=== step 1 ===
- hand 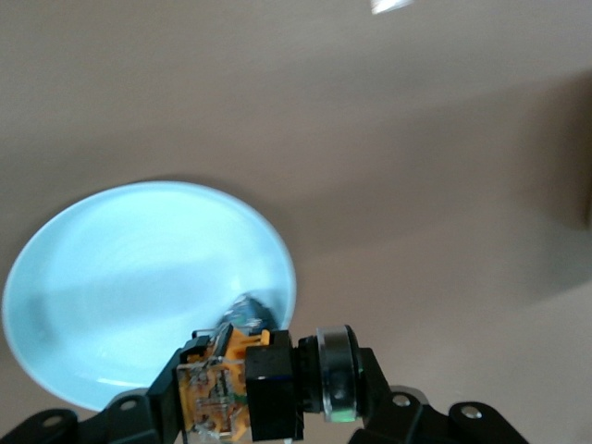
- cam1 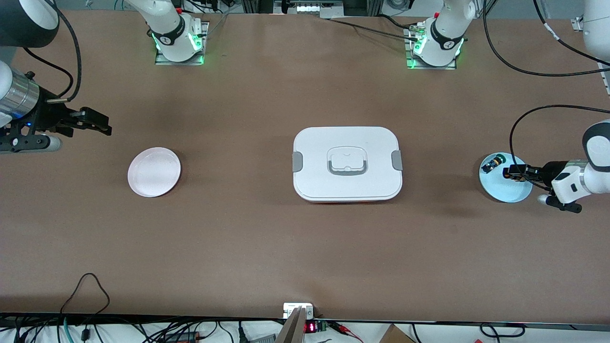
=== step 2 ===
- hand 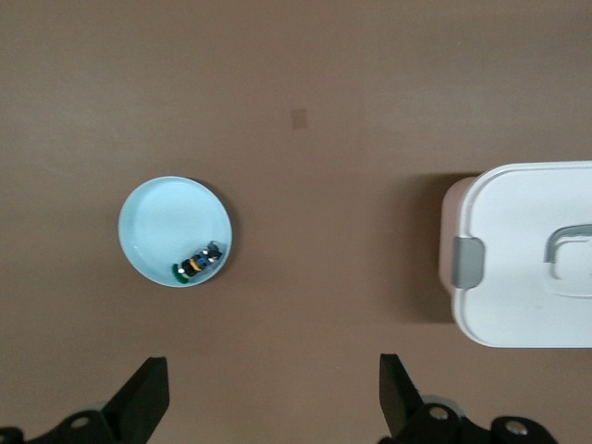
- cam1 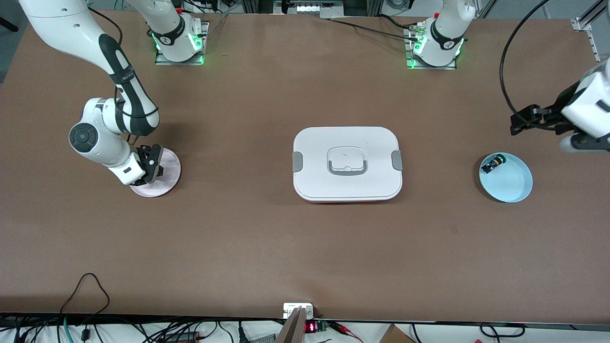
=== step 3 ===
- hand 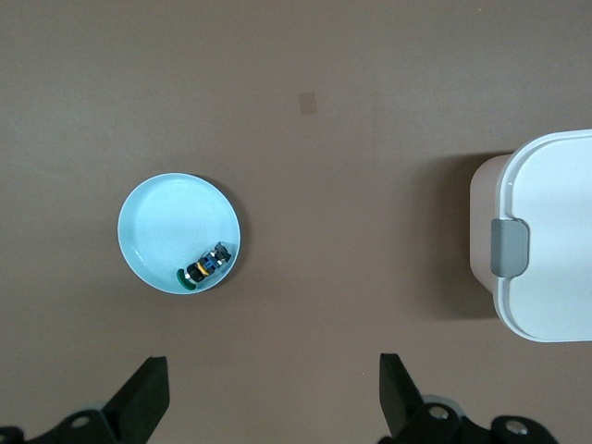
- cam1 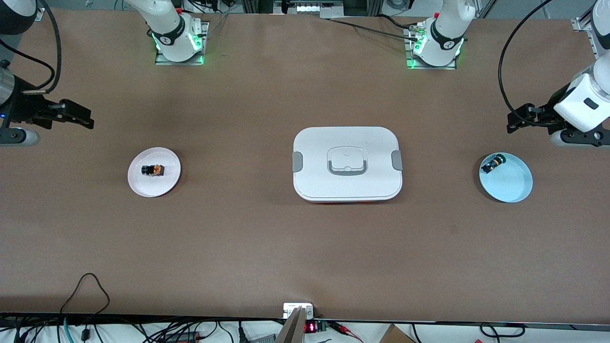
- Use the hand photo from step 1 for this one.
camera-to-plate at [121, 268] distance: 244 mm
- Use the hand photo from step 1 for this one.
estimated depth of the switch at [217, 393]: 126 mm
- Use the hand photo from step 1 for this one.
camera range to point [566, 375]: 512 mm
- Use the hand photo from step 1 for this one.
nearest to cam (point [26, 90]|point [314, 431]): point [26, 90]
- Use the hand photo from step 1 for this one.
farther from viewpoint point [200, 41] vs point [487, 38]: point [487, 38]
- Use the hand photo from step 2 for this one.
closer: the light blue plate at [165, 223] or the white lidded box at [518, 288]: the white lidded box
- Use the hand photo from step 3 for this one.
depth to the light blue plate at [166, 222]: 548 mm
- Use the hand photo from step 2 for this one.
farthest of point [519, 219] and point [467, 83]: point [467, 83]
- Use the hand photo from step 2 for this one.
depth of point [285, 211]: 591 mm
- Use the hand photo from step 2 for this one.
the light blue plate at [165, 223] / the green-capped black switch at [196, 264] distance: 92 mm
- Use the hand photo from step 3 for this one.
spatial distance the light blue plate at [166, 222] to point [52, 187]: 186 mm
